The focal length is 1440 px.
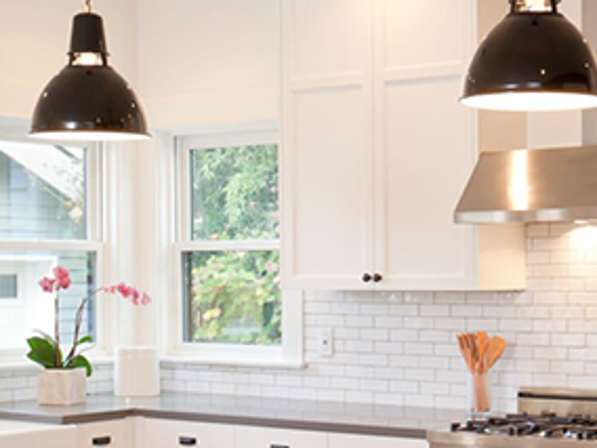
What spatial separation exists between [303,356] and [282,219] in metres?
0.68

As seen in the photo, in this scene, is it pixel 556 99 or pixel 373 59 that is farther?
pixel 373 59

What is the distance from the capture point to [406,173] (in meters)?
5.51

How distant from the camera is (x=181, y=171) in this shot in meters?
6.78

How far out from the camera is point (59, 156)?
6610 mm

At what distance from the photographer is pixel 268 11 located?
6332 millimetres

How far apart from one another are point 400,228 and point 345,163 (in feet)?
1.18

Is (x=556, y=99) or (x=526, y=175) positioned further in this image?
(x=526, y=175)

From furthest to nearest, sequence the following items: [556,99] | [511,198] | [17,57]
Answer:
1. [17,57]
2. [511,198]
3. [556,99]

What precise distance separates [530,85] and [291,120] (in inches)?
121

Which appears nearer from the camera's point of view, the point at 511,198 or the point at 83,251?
the point at 511,198

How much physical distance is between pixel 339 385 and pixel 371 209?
90 cm

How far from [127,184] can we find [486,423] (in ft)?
7.84

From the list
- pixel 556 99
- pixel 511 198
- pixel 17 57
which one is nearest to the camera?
pixel 556 99

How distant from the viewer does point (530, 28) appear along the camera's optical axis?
9.36 feet

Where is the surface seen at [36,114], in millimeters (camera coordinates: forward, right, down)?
(3463, -632, -264)

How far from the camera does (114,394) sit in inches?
255

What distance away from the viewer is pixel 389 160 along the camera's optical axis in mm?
5554

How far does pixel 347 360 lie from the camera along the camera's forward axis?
6.06 metres

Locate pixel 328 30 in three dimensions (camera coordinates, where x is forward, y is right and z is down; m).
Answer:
(5.71, 0.12, -0.77)

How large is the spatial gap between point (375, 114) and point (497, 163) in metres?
0.58

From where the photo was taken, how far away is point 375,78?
557 centimetres

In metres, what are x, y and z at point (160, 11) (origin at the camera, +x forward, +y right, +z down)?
(6.70, -0.64, -0.99)
